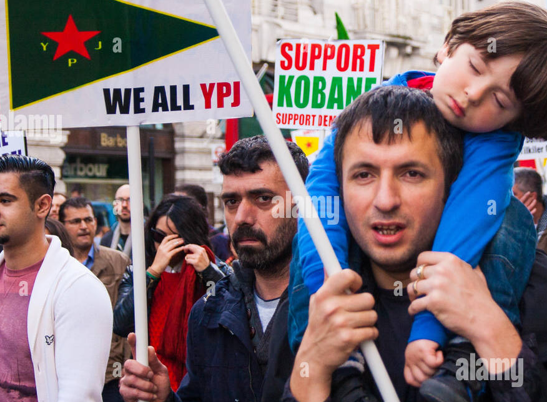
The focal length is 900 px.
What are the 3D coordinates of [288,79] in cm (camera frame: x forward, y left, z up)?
(789, -13, 105)

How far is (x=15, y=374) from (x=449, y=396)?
2.21 m

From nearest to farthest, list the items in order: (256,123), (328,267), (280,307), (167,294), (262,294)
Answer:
(328,267), (280,307), (262,294), (167,294), (256,123)

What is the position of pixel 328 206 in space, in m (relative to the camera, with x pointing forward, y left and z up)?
(1.97, -0.12, -0.01)

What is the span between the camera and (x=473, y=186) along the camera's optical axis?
6.09 feet

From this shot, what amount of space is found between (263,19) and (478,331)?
2045 cm

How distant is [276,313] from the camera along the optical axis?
2.20 m

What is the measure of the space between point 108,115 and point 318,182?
34.1 inches

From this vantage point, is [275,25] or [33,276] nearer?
[33,276]

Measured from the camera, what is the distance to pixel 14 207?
382 centimetres

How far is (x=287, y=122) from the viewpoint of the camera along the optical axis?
26.0 ft

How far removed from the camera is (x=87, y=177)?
742 inches

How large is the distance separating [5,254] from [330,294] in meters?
2.35

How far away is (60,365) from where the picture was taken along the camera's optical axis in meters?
3.36

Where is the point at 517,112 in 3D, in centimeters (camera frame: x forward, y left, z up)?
(197, -54, 20)

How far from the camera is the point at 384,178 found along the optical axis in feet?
6.00

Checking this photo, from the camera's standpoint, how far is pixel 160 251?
4802 millimetres

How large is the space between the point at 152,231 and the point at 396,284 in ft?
11.3

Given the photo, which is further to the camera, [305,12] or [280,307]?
[305,12]

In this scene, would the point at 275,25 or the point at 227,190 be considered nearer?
the point at 227,190

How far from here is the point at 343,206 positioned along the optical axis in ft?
6.37

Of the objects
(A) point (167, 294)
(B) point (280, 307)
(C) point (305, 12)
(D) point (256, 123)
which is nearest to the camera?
(B) point (280, 307)

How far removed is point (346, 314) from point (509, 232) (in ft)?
1.33
